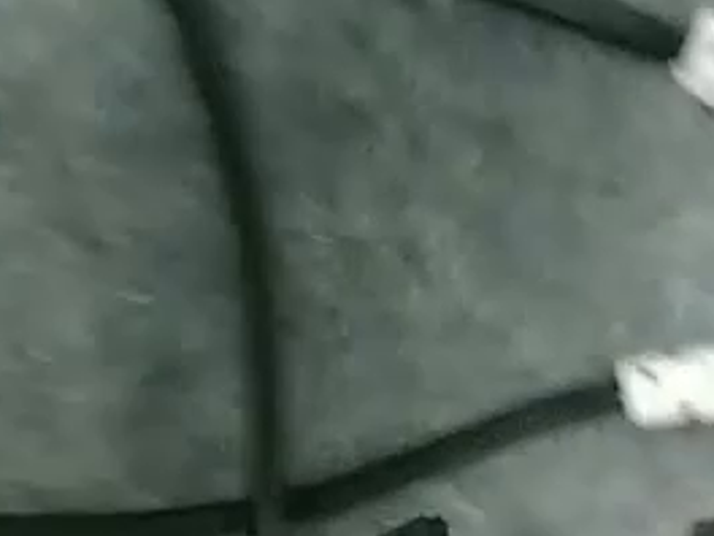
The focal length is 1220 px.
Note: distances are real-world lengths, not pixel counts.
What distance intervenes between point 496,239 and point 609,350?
0.065 feet

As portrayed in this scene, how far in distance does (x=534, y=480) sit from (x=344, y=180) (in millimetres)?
43

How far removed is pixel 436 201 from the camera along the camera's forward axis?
0.151m

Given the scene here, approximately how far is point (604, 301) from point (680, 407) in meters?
0.018

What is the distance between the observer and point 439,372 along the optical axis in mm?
148

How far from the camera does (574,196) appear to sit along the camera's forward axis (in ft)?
0.496

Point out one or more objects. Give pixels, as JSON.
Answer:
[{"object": "cords", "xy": [250, 258]}]

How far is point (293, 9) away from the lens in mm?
154

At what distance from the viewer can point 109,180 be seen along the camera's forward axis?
0.151 m

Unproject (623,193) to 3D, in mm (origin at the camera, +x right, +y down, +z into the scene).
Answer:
(33, -10, 151)

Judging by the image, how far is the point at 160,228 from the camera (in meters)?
0.151

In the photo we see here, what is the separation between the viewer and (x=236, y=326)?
149mm

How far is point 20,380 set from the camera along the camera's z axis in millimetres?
149

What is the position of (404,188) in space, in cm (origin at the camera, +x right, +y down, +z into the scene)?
(0.6, -1.0, 15.1)

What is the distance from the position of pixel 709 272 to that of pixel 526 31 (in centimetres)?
3.8
